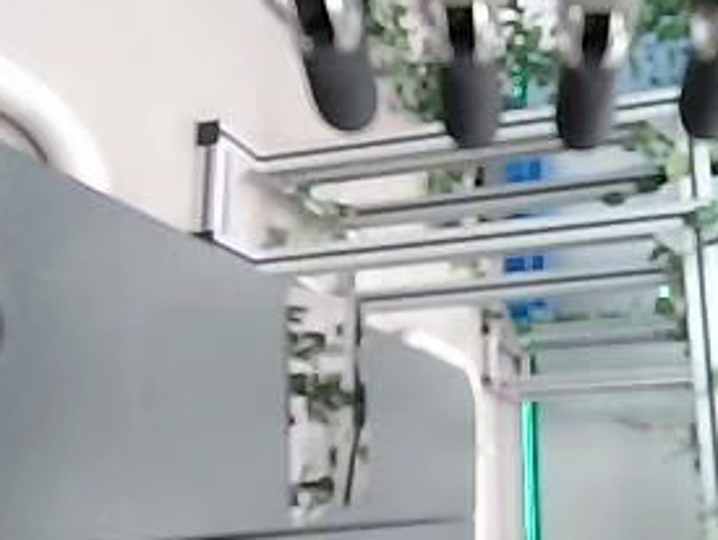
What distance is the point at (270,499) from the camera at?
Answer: Approx. 42.5 centimeters.
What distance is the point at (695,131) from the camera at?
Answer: Approx. 14.0 centimeters.
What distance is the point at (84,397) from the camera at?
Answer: Approx. 33.1 centimeters.
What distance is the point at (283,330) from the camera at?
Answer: Approx. 46.3 centimeters.
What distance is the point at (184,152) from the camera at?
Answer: Approx. 121.7 centimeters.
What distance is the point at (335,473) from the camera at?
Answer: Approx. 49.1 centimeters.
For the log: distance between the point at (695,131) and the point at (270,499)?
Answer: Approx. 33.5 centimeters.
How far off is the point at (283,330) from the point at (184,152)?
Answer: Approx. 79.6 centimeters.
